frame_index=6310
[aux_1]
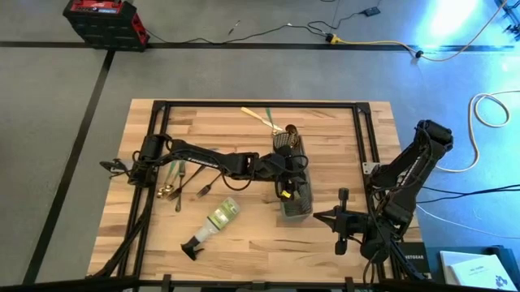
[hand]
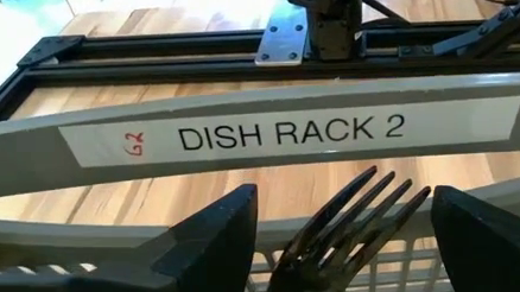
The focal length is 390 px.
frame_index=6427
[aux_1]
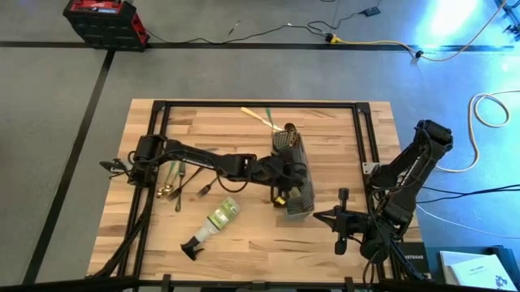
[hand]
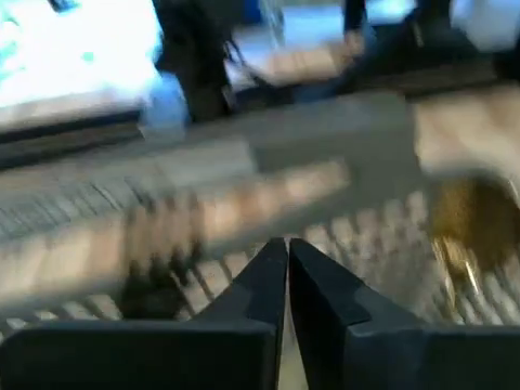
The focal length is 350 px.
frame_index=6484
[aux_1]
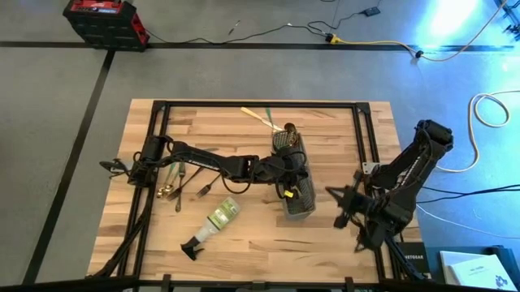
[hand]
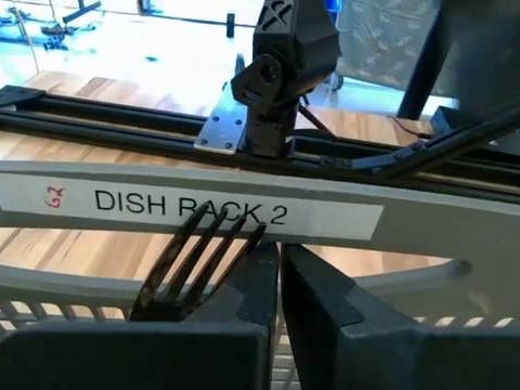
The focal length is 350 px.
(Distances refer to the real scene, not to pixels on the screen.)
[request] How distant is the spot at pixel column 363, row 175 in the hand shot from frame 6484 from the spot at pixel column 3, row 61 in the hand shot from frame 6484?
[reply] About 2738 millimetres
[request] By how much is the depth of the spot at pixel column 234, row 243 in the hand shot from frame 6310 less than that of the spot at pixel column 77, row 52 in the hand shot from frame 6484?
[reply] 2344 millimetres
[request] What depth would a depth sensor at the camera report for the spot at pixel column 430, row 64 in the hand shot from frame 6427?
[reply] About 456 millimetres
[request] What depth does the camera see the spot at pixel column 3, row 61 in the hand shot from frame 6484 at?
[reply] About 2237 millimetres
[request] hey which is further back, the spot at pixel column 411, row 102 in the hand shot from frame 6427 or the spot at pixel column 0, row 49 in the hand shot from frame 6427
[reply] The spot at pixel column 0, row 49 in the hand shot from frame 6427
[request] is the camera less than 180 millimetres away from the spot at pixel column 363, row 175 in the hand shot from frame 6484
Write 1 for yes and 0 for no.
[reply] 0
